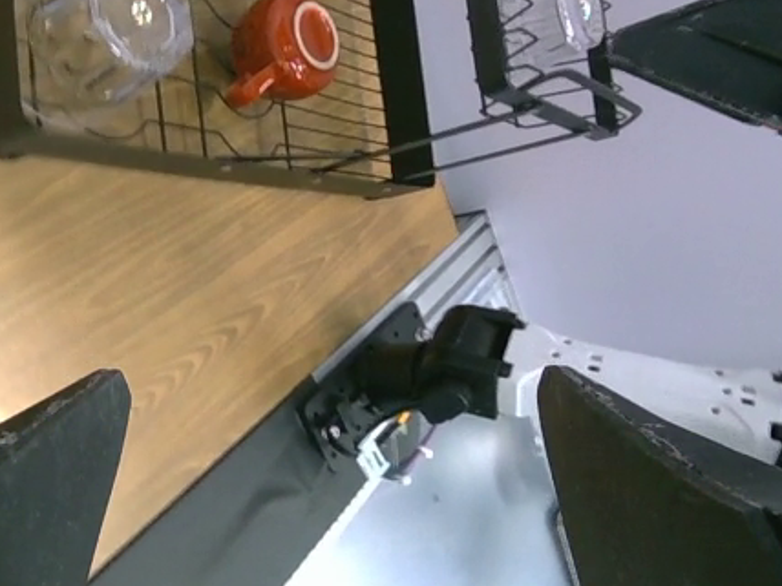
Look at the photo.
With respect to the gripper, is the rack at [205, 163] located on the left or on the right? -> Should be left.
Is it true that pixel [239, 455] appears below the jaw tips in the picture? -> Yes.
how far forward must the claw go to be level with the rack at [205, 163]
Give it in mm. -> 294 mm more.
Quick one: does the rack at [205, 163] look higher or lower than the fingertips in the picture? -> The rack at [205, 163] is higher in the picture.
